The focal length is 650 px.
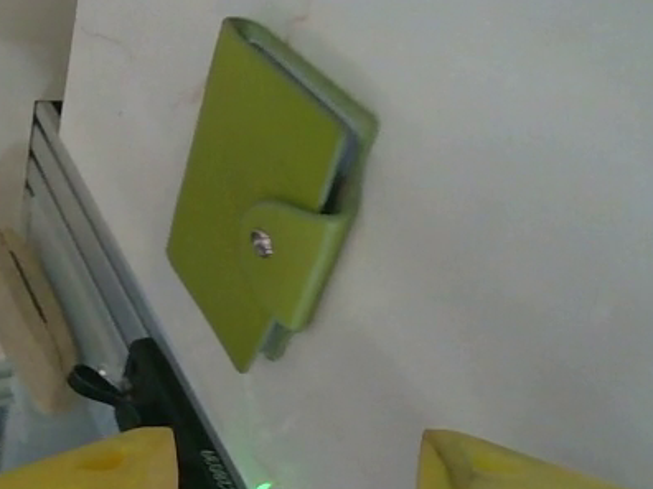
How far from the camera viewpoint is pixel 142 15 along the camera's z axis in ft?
1.00

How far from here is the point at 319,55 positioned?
0.21m

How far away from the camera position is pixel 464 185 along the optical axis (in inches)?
6.77

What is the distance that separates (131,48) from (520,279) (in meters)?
0.24

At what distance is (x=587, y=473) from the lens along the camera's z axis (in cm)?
15.5

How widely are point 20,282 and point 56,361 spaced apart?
0.07m

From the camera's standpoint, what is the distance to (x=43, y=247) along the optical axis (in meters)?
0.46

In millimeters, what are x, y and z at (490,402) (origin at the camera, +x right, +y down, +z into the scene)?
(43, 42, 174)

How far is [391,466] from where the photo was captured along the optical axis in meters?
0.21

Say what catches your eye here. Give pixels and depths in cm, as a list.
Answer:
- small olive-green folding card holder [267, 211]: 21.2 cm
- metal rail [86, 252]: 39.5 cm

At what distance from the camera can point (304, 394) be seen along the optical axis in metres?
0.24

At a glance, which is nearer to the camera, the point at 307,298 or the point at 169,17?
the point at 307,298

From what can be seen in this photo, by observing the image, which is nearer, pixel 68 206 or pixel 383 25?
pixel 383 25

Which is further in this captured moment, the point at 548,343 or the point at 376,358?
the point at 376,358

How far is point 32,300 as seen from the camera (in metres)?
0.43

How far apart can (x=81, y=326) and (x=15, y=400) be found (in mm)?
231

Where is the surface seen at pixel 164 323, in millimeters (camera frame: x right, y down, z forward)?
(-83, 40, 326)

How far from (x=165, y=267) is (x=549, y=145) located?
0.21m
